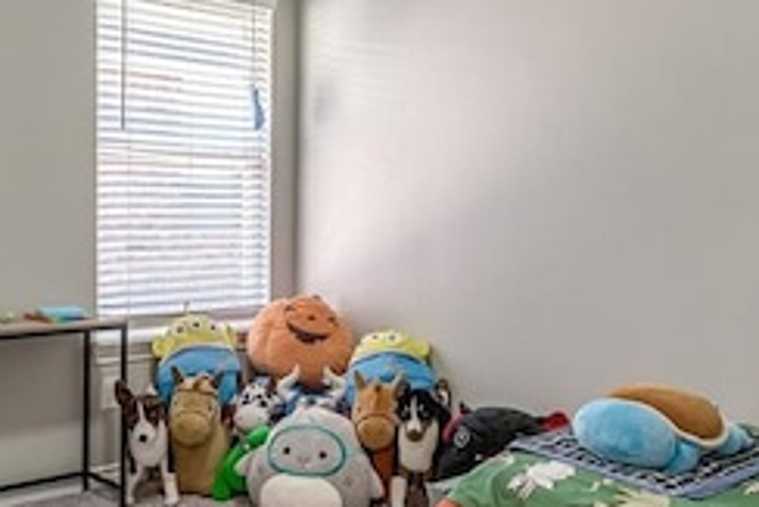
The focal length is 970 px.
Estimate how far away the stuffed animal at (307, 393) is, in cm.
420.7
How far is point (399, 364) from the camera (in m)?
4.199
